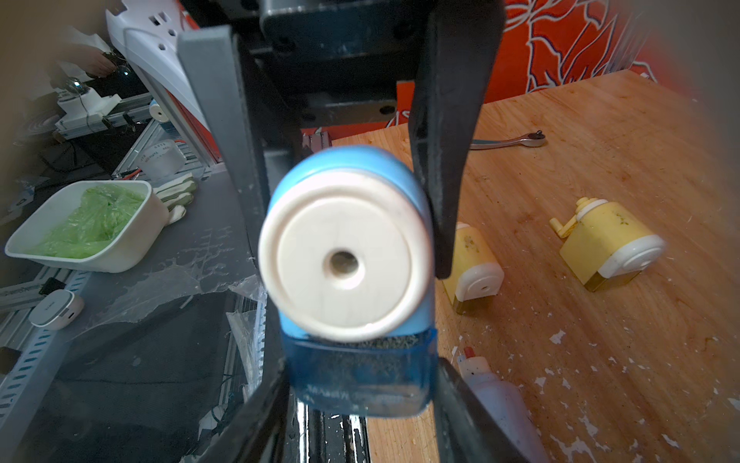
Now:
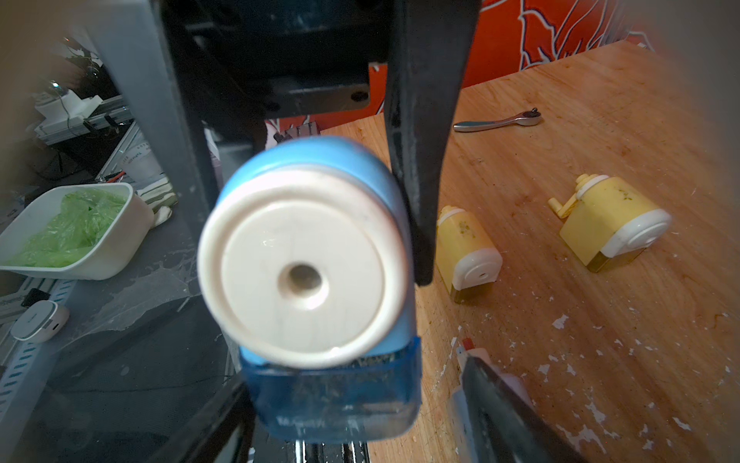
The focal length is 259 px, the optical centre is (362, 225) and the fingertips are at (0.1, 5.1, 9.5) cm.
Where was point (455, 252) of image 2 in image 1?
[460, 265]
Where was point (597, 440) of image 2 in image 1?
[589, 452]
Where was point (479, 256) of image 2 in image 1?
[482, 269]
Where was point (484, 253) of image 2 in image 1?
[487, 267]
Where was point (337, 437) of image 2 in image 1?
[356, 411]
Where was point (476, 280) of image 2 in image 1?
[478, 293]
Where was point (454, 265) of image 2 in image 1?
[457, 277]
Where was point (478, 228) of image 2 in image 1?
[482, 243]
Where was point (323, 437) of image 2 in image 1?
[345, 410]
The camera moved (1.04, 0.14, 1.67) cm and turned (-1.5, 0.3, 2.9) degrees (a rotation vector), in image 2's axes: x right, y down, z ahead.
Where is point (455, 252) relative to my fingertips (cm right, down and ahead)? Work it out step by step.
In image 1: (460, 265)
Lens distortion: small
Corrected for the turn = (460, 265) rotated by (1.5, -0.3, -2.9) degrees = (460, 253)
Disparity in x = 460 - 455 = 5 px, too small to triangulate
Depth ≈ 26.8 cm
Right of the camera ≈ 9.7 cm
Down from the camera ≈ 2.6 cm
Offset = (right, down, depth) - fingertips = (9.7, 2.6, 26.8) - (0.1, 5.1, 9.5) = (9.6, -2.5, 17.3) cm
Between the fingers? no
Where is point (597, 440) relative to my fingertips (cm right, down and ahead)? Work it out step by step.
In image 1: (589, 452)
Lens distortion: small, but non-square pixels can throw off triangulation
Depth ≈ 22.4 cm
Right of the camera ≈ 20.4 cm
Down from the camera ≈ 17.4 cm
Offset = (right, down, depth) - fingertips = (20.4, 17.4, 22.4) - (0.1, 5.1, 9.5) = (20.3, 12.3, 12.9) cm
Between the fingers? no
